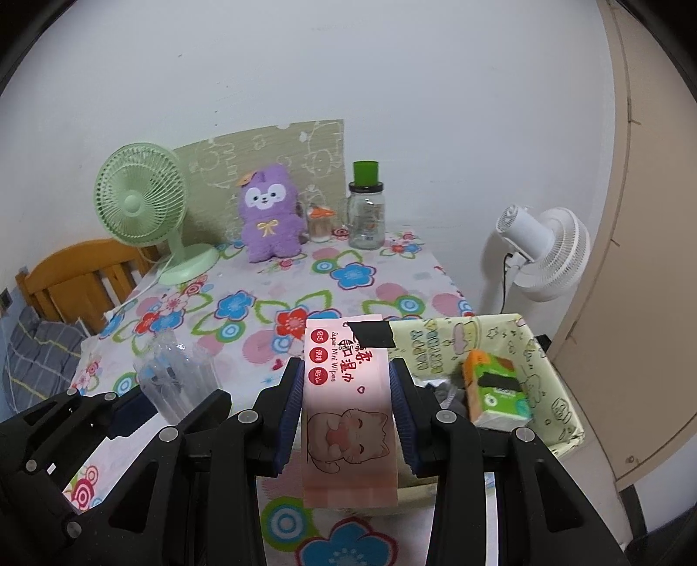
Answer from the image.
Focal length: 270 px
Looking at this photo, what's the depth of the storage bin at column 562, row 418, in cm?
14.9

Which is closer to the camera if you compare the spot at pixel column 344, row 277 and the spot at pixel column 342, row 426?
spot at pixel column 342, row 426

The spot at pixel column 383, row 259 — depth, in cm?
53.6

what is distance of the pink wipes pack at column 349, row 418 to the camera
I need it in cm.
10.4

Can you measure the pink wipes pack at column 349, row 418 to the storage bin at column 562, row 418, in cm?
18.7

The spot at pixel column 306, row 124 is how far from the spot at pixel column 383, row 259, in cm?
36.4

How far into the scene is the spot at pixel column 459, row 123, counting from the camera, in cm?
53.8

How far off is the spot at pixel column 326, row 237 from whoever took this picture, in cm?
61.7

